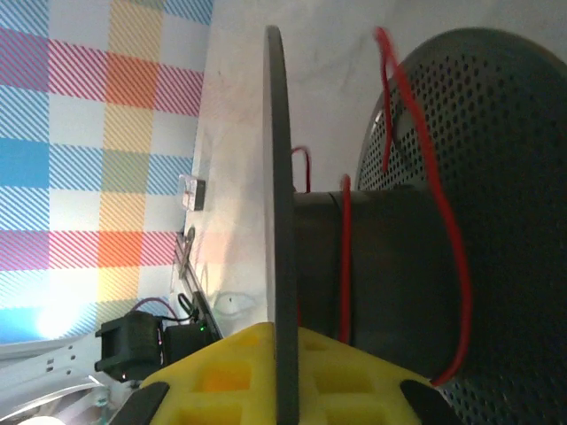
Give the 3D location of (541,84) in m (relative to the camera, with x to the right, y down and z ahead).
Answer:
(0.079, -0.039, 0.104)

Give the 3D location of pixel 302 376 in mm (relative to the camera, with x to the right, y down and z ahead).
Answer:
(4, 31, 65)

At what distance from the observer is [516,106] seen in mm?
112

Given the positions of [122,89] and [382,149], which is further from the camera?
[122,89]

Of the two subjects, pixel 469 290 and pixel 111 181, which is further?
pixel 111 181

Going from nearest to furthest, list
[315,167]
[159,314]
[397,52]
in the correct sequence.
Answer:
[397,52] → [315,167] → [159,314]

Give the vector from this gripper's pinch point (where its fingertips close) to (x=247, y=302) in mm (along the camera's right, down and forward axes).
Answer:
(-40, 73, 331)

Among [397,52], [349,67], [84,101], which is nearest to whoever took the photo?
[397,52]

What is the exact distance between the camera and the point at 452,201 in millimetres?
140

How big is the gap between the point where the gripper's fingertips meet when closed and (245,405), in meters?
0.04

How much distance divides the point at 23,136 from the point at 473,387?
732 mm

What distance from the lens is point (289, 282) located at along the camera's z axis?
0.208 feet

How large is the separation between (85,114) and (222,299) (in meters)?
0.43

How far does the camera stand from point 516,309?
113 millimetres

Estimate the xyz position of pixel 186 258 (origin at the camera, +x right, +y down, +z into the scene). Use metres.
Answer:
(-0.186, 0.089, 0.697)

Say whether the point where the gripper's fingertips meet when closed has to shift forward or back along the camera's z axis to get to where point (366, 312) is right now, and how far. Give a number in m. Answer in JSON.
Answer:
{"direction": "forward", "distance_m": 0.034}

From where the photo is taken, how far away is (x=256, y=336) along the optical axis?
8.3 cm

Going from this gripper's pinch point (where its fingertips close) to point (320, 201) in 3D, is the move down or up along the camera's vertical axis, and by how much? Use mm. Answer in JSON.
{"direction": "up", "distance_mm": 40}

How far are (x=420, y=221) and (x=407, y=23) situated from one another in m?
0.15

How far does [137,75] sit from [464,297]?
68.0 cm

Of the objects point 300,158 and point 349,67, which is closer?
point 349,67

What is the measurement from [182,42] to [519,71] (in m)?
0.67

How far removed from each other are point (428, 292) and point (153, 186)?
0.69 meters

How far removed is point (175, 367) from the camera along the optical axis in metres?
0.07

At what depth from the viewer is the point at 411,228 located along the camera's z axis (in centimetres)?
13.7

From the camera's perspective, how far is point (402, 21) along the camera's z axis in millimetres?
220

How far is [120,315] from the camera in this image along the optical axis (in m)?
0.81
